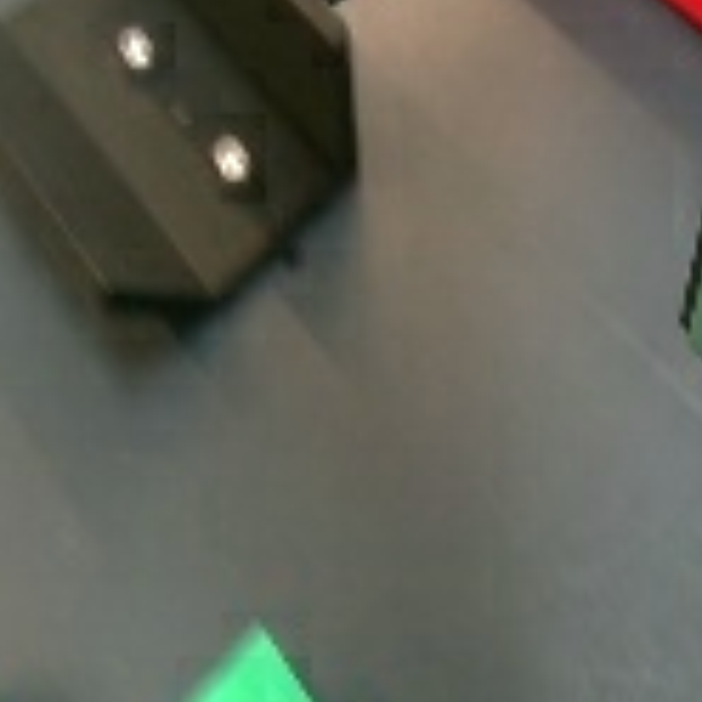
* **pixel [608, 155] range from camera:** 28.2cm
* **viewer distance to pixel [172, 376]:** 26.3cm
* **point-to-point distance pixel [370, 608]–pixel [150, 484]:** 6.6cm
* **pixel [433, 546] distance from lens:** 23.5cm
* **viewer distance to pixel [404, 308]:** 26.5cm
* **depth reading for pixel [670, 257]:** 26.4cm
* **camera-to-pixel [370, 608] distance:** 23.1cm
